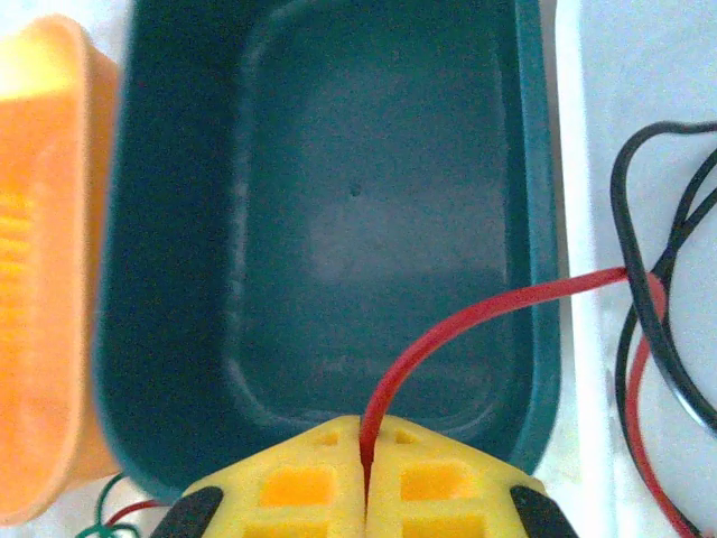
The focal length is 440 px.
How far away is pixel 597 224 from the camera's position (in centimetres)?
15.3

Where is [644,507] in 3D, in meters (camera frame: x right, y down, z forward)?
(0.091, 0.075, 0.139)

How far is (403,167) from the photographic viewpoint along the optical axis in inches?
7.56

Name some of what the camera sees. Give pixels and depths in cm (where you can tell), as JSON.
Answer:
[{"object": "white tray", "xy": [583, 135], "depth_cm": 10.2}, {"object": "red cable", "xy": [448, 330]}]

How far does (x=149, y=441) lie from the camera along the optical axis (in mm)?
162

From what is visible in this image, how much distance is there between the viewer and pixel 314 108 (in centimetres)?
21.8

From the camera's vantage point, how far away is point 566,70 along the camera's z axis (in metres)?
0.105

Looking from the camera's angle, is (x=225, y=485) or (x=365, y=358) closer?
(x=225, y=485)

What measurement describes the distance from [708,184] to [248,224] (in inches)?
7.46

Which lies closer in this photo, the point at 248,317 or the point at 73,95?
the point at 248,317

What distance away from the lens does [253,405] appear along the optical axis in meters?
0.207

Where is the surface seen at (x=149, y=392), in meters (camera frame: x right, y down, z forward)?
(-0.083, 0.047, 0.174)

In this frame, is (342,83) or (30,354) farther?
(30,354)

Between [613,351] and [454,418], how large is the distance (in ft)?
0.199

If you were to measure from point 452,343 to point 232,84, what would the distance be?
175 millimetres

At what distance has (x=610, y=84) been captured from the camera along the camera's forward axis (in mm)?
153

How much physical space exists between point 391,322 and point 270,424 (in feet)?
0.246

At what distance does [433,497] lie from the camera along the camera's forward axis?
0.239ft
